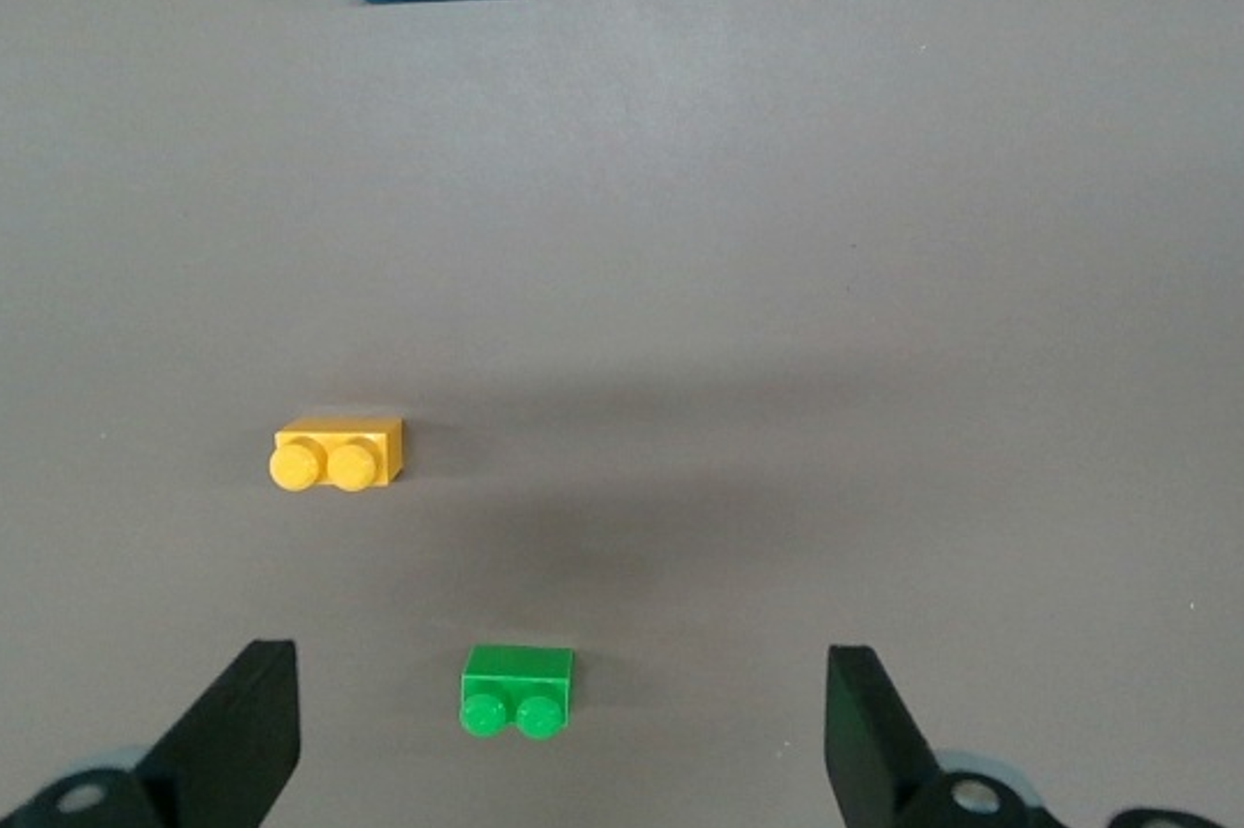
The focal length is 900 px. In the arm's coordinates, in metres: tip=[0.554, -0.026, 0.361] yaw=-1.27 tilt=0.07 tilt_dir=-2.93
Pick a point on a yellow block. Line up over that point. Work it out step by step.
Yellow block: at (351, 453)
Going straight down, the gripper lands at: (609, 330)
Offset right in the image ≈ -0.139 m
Offset up in the image ≈ -0.054 m
Image right, in the arm's axes = (cos(yaw), sin(yaw)) = (cos(-1.27), sin(-1.27)) = (0.296, -0.955)
Image up, in the arm's axes = (-sin(yaw), cos(yaw)) = (0.955, 0.296)
Move = offset right · image right + offset up · image up = -0.139 · (0.296, -0.955) + (-0.054) · (0.955, 0.296) = (-0.093, 0.117) m
Target = tip + move = (0.554, -0.026) + (-0.093, 0.117) = (0.461, 0.091) m
Length of the move = √((-0.093)² + 0.117²) = 0.149 m
Lined up before the move (within 0.02 m)? 0.149 ≥ 0.02, so no
